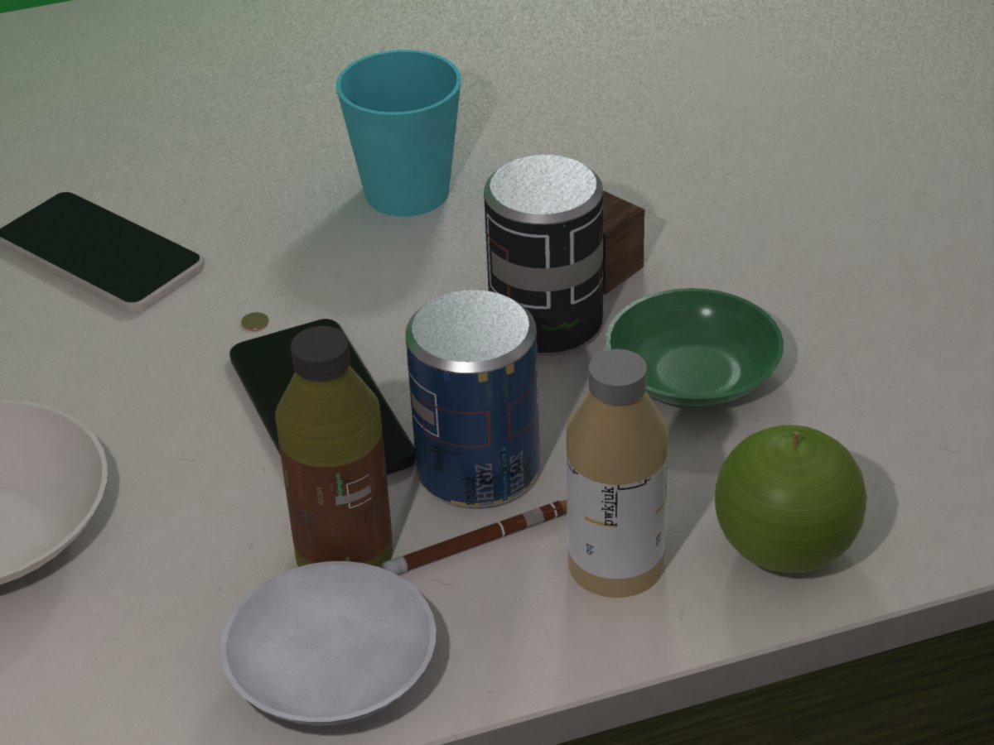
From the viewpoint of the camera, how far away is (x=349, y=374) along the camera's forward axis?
99.6 centimetres

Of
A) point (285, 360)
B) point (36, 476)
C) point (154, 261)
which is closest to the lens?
point (36, 476)

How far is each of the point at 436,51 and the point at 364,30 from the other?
7.2cm

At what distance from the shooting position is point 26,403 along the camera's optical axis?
114.4 cm

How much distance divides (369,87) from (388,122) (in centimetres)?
7.5

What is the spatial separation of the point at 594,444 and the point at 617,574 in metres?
0.090

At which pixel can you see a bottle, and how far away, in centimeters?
(616, 480), 99.2 centimeters

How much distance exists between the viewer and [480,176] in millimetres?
1378

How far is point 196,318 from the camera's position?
125.8cm

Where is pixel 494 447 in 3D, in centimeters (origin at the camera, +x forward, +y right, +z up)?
(107.5, -0.1, -4.3)

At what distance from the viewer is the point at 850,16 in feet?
5.055

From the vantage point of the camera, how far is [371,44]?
153.2cm

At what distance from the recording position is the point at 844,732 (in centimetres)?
205.2

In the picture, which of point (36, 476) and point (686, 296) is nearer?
point (36, 476)

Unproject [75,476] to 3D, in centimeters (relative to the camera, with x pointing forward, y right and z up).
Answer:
(112.0, -25.0, -6.2)

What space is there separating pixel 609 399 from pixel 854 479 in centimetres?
15.2

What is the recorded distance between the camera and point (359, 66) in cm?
133.0

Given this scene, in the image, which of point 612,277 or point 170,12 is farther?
point 170,12
